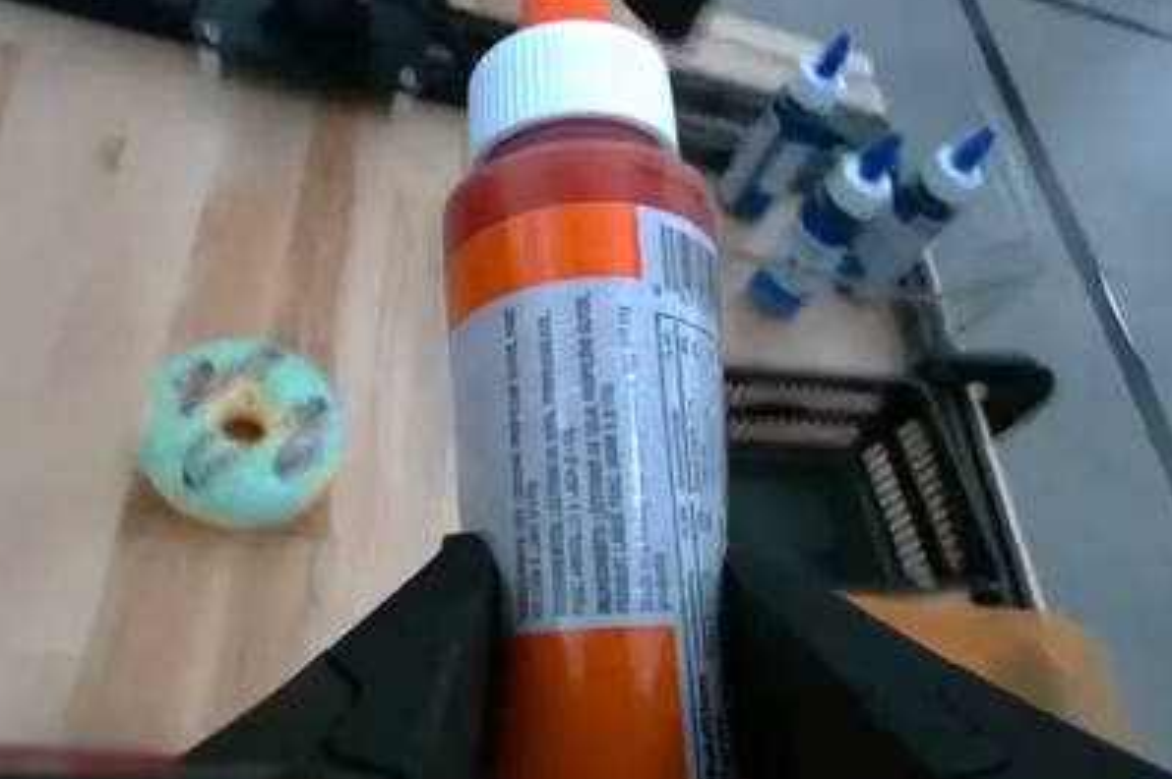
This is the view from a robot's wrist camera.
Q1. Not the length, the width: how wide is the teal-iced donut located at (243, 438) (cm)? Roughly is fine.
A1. 7 centimeters

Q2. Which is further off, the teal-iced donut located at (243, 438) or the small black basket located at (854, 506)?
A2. The small black basket

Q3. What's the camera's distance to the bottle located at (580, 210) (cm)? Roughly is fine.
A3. 10 centimeters

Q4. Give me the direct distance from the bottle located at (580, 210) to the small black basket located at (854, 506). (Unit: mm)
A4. 427 millimeters

